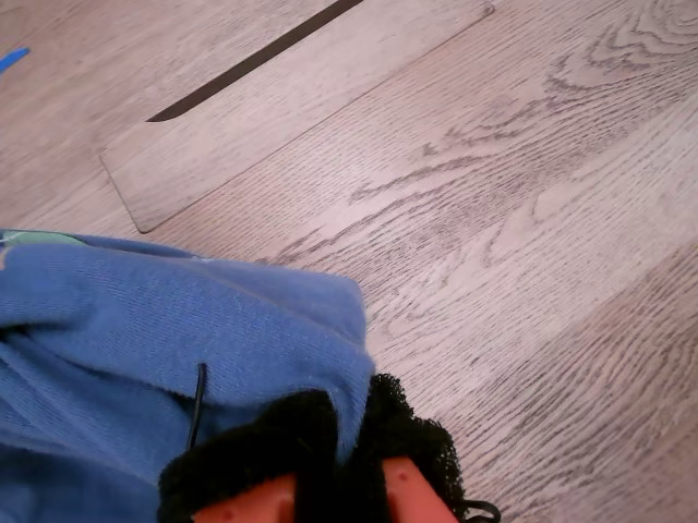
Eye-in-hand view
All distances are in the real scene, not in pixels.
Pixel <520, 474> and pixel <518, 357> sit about 61 mm from each other.
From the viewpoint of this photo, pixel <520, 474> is 199 mm away.
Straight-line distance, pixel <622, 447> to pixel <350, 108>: 266 mm.
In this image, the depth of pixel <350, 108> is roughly 273 mm.
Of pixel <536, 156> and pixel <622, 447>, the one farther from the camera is pixel <536, 156>.
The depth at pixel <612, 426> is 200 mm.
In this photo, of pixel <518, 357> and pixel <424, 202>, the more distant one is pixel <424, 202>.
